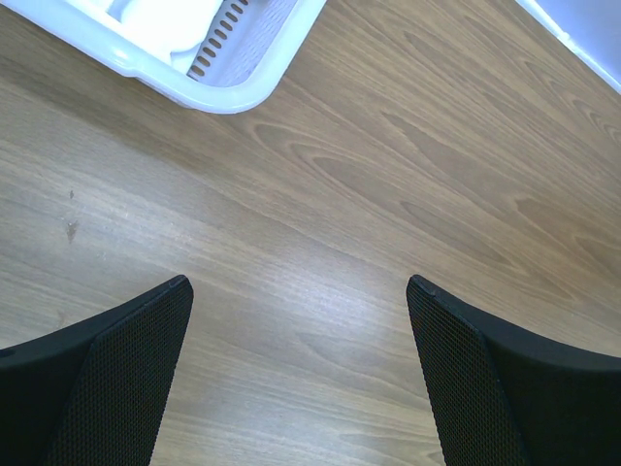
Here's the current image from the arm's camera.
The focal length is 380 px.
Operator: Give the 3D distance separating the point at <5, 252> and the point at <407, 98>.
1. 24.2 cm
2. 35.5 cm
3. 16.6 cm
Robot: 2. 35.5 cm
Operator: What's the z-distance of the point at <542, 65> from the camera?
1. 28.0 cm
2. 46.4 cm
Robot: 2. 46.4 cm
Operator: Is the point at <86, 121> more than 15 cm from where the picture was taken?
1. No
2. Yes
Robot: 2. Yes
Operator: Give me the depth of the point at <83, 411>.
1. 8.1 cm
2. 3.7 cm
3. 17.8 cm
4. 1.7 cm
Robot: 1. 8.1 cm
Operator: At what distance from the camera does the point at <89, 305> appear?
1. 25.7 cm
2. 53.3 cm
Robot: 1. 25.7 cm
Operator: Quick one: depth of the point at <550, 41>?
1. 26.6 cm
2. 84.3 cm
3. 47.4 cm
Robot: 3. 47.4 cm
